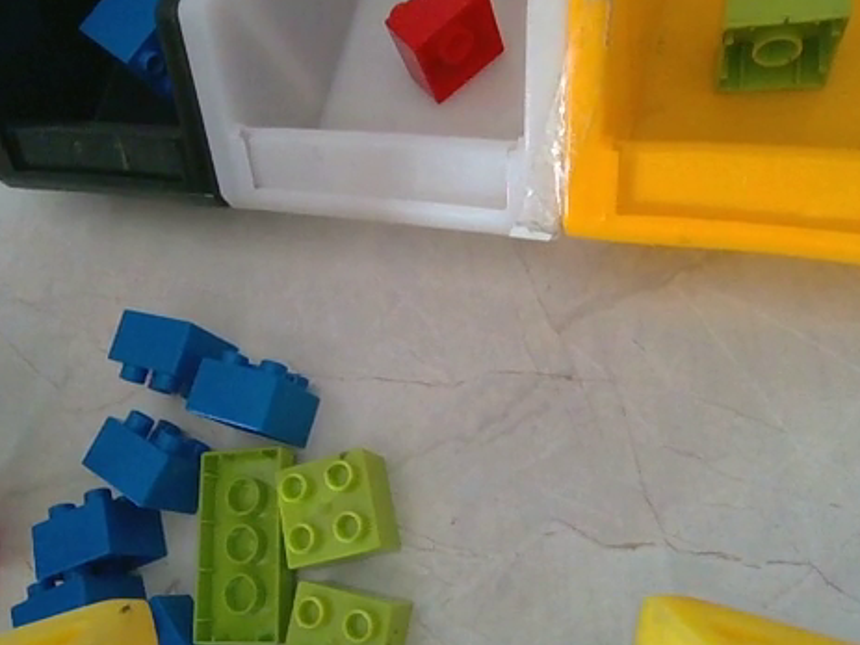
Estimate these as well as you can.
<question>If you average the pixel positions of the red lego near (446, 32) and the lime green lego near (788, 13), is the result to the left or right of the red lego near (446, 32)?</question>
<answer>right</answer>
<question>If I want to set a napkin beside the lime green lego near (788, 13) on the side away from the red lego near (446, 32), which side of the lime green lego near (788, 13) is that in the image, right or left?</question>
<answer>right</answer>
